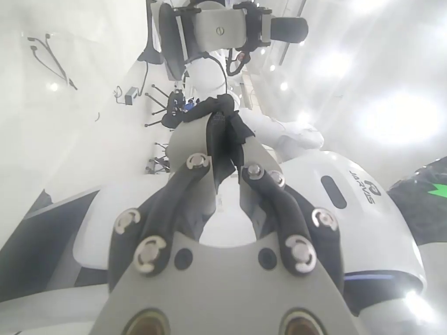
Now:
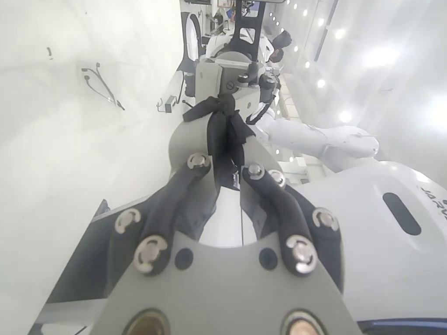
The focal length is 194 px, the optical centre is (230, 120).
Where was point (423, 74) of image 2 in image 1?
[366, 84]
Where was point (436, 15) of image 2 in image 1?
[379, 34]
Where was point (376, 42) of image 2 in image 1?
[332, 53]
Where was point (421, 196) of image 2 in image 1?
[349, 178]
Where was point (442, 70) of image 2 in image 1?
[381, 82]
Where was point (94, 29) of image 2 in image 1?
out of view
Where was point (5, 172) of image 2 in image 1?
out of view
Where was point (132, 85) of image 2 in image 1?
[87, 65]
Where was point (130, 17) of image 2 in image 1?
out of view
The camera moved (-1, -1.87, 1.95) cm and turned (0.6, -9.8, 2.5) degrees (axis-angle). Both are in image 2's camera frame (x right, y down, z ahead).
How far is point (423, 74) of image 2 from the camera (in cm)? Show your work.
Match in image 1: (366, 84)
Lens distortion: small
Corrected for the turn = (366, 84) rotated by (-0.6, 9.8, -2.5) degrees = (420, 73)
Parallax in x = 420 - 423 = -3 px, too small to triangulate
Depth ≈ 341.0 cm
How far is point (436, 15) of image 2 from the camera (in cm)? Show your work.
Match in image 1: (379, 34)
Lens distortion: small
Corrected for the turn = (379, 34) rotated by (-0.6, 9.8, -2.5) degrees = (434, 14)
Parallax in x = 434 - 436 = -2 px, too small to triangulate
Depth ≈ 323.9 cm
